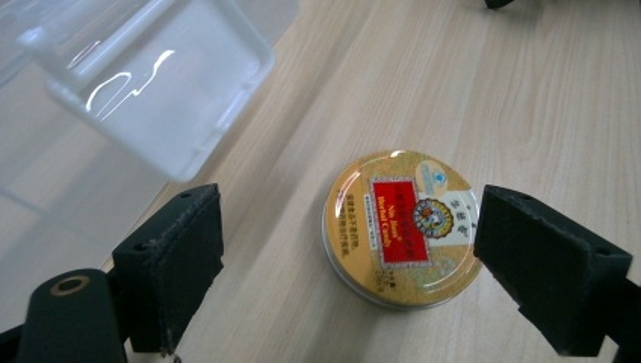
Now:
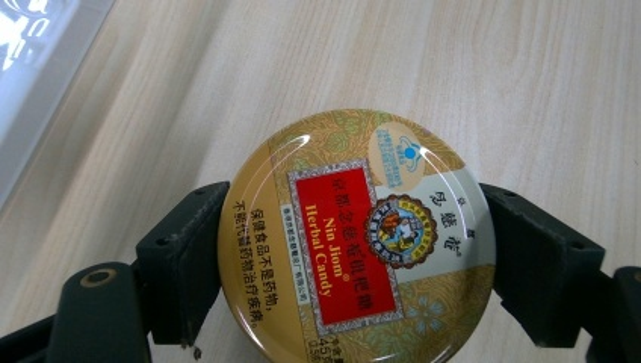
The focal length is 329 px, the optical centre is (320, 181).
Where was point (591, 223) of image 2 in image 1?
hidden
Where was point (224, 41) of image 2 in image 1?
[323, 103]
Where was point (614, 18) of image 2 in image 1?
[603, 121]
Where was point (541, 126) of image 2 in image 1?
[551, 186]
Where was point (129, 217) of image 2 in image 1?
[245, 207]
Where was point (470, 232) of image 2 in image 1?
moved
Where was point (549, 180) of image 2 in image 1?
hidden
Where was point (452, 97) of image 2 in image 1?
[483, 158]
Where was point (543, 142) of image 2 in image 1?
[552, 198]
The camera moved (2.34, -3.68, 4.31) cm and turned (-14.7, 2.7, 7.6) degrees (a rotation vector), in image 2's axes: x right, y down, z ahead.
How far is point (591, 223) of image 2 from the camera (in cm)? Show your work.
Same point in image 1: hidden, so can't triangulate
Depth ≈ 12.6 cm
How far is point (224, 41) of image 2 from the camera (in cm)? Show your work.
Same point in image 1: (323, 103)
Lens distortion: small
With the camera's turn undone = (323, 103) rotated by (14.7, -2.7, -7.6) degrees = (290, 7)
Parallax in x = 290 − 224 = 66 px
Pixels from centre = 290 − 320 = -30 px
Depth = (focal length × move right − pixels from centre × move ahead) / parallax = (329 × 2.34 − (-30) × 4.31) / 66 = (769.86 − (-129.3)) / 66 = 899.16 / 66 = 13.6 cm
